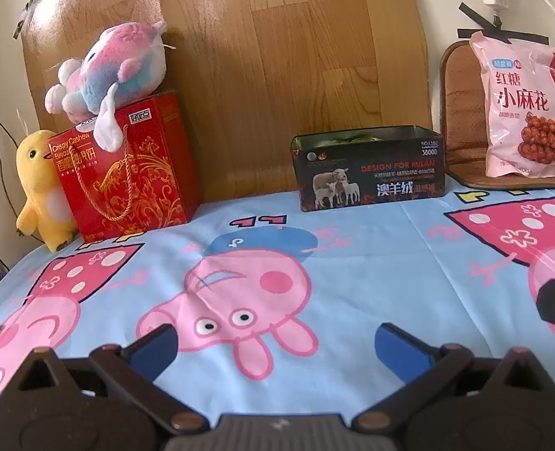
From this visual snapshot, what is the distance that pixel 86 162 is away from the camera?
1.348ft

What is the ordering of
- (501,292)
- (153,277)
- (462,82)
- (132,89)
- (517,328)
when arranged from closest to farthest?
(517,328) → (501,292) → (153,277) → (132,89) → (462,82)

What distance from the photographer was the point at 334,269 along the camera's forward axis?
0.28 m

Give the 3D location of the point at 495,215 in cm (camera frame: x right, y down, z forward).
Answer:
(25.6, -1.8, 30.7)

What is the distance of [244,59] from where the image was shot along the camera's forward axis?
45.0 centimetres

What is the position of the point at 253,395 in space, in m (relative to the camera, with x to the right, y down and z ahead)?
(-0.015, 0.104, 0.174)

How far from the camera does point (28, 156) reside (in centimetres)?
40.7

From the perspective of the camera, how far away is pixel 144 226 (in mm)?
463

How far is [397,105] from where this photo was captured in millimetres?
469

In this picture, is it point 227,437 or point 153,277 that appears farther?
point 153,277

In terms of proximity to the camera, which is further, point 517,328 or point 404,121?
point 404,121

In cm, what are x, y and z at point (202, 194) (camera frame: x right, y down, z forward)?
(-13.1, -5.5, 53.9)

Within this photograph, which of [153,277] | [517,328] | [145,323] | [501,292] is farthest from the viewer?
[153,277]

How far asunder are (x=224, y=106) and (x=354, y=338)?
42.0 cm

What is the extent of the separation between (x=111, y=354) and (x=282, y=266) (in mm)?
226

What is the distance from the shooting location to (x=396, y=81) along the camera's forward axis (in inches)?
17.57

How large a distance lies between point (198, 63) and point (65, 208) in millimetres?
331

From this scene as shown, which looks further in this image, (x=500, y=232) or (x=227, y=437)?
(x=500, y=232)

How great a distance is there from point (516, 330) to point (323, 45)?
44.8cm

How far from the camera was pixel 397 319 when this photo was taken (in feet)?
0.69

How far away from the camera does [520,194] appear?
1.125 feet

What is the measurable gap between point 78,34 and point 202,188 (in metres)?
0.40

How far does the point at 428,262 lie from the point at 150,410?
0.26 metres
